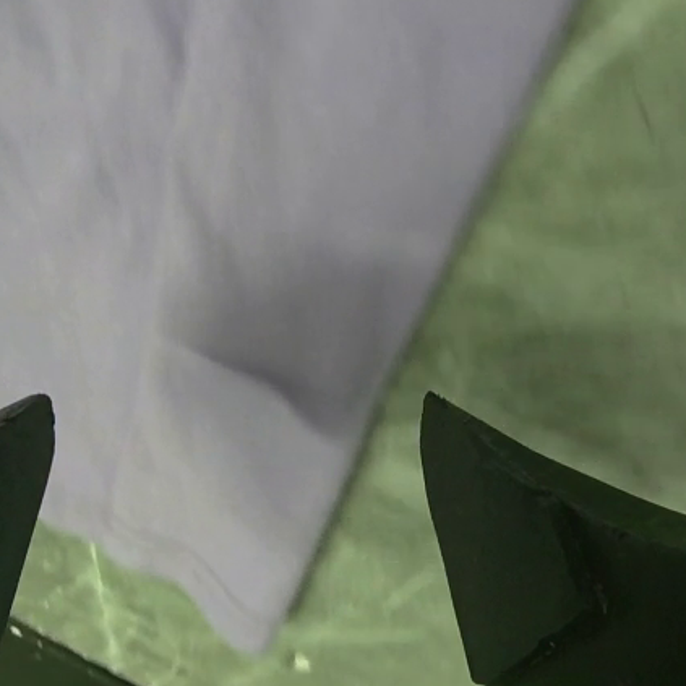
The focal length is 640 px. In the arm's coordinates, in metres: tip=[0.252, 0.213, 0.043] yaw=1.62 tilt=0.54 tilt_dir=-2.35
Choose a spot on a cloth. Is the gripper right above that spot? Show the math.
Cloth: pixel (208, 161)
Spot straight below the gripper: (277, 356)
Gap right in the image: about -0.019 m
Gap up in the image: about 0.051 m
Image right, in the arm's axes = (cos(yaw), sin(yaw)) = (cos(1.62), sin(1.62)) = (-0.049, 0.999)
Image up, in the arm's axes = (-sin(yaw), cos(yaw)) = (-0.999, -0.049)
Move = gap right * image right + gap up * image up = -0.019 * (-0.049, 0.999) + 0.051 * (-0.999, -0.049) = (-0.050, -0.021) m
Target = tip + move = (0.252, 0.213) + (-0.050, -0.021) = (0.202, 0.192) m
Length of the move = sqrt((-0.050)^2 + (-0.021)^2) = 0.054 m
Lined up (within 0.02 m)? 0.054 >= 0.02, so no
